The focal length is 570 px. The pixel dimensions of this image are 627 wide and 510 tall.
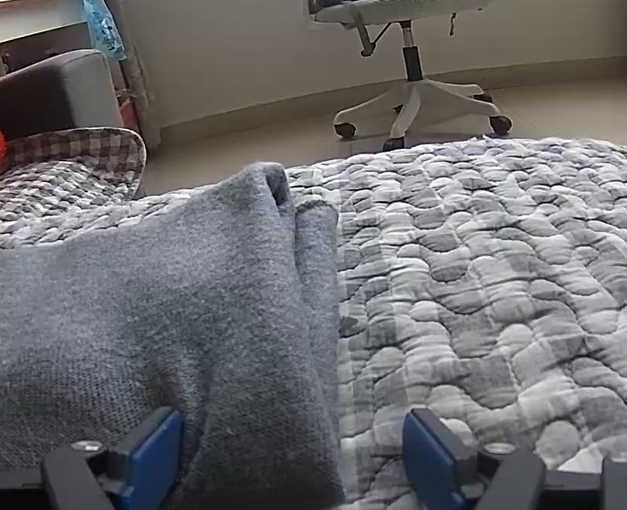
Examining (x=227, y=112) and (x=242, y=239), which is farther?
(x=227, y=112)

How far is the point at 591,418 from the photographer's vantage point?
0.473 feet

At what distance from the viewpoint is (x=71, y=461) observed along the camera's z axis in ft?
0.276

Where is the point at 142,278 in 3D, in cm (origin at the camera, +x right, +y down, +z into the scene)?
(-6.5, 0.8, 21.0)

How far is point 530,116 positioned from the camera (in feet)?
5.931

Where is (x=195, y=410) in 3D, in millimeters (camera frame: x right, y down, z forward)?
(-32, 42, 149)

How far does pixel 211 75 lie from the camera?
223.9cm

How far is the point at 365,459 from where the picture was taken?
0.151m

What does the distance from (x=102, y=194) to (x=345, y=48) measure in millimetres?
1680

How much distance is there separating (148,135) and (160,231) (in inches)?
83.67

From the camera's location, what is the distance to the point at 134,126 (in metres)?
2.152

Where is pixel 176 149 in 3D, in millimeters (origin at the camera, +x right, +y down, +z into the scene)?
(-552, -434, 2265)

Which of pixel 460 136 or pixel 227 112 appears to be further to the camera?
pixel 227 112

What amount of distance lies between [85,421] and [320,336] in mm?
80

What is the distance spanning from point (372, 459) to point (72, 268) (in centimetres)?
15.8

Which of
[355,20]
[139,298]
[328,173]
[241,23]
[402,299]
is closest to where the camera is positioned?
[139,298]

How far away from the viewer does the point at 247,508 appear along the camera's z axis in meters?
0.134

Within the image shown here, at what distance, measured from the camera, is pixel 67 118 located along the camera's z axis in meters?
0.791

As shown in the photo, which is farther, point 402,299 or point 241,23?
point 241,23

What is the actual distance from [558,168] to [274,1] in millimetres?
2048

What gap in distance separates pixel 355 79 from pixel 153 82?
827 mm

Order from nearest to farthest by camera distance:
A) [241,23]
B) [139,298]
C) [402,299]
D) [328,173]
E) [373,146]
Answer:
[139,298] < [402,299] < [328,173] < [373,146] < [241,23]

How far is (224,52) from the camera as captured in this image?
2.197m
